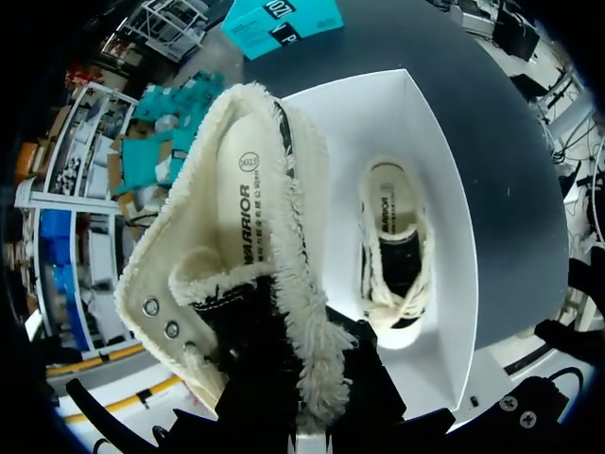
Looking at this photo, what's the depth of the spot at x=378, y=179?
[A] 5 inches [B] 10 inches
[B] 10 inches
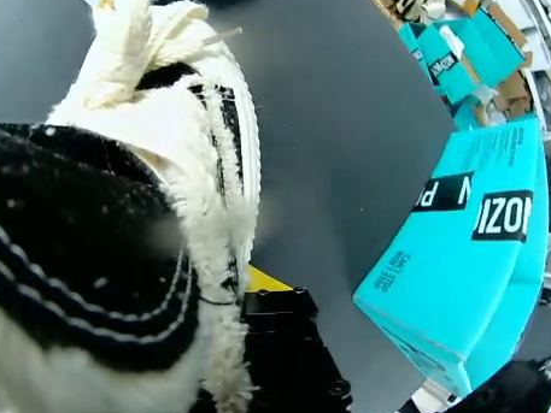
Looking at this photo, what's the depth of the spot at x=367, y=253?
[A] 11 inches [B] 6 inches
[A] 11 inches
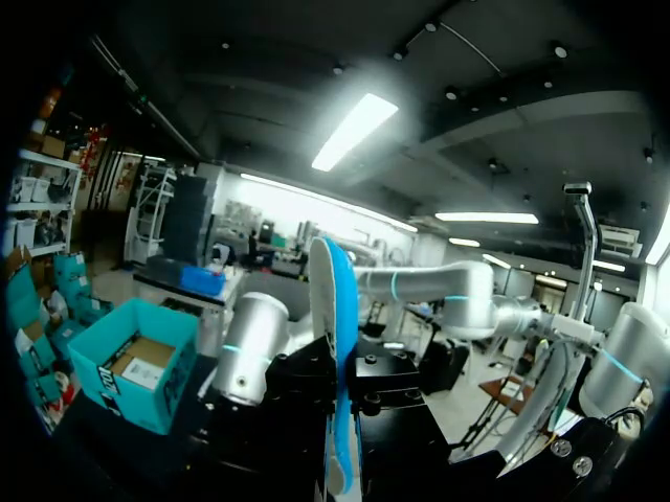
Looking at this photo, what's the depth of the spot at x=191, y=267?
[A] 135 inches [B] 221 inches [C] 82 inches [D] 50 inches
[D] 50 inches
